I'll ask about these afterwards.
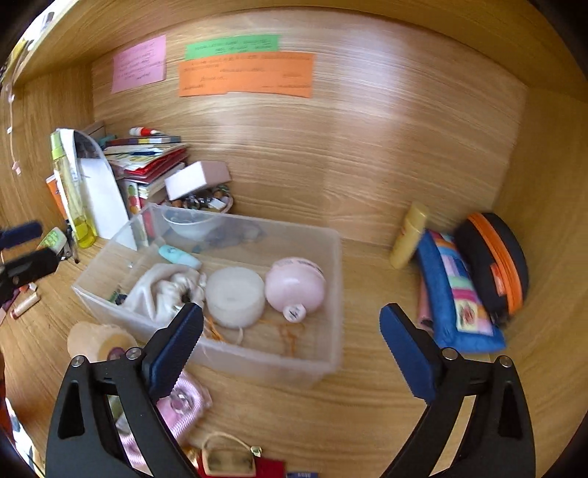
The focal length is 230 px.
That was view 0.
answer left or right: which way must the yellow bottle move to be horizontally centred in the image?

left

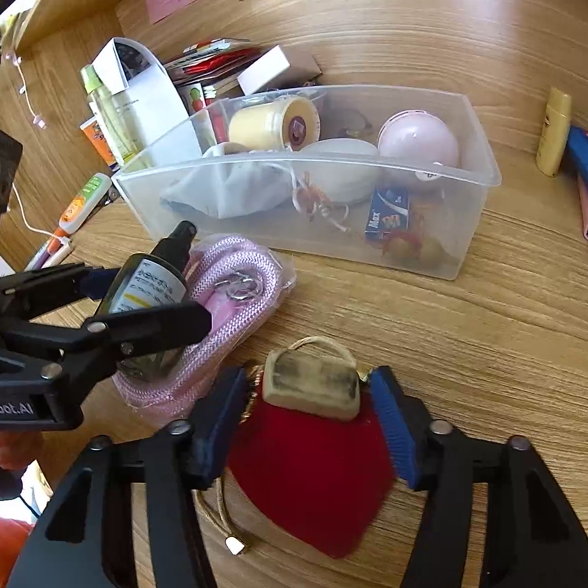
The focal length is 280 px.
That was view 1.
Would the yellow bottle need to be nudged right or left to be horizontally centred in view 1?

right

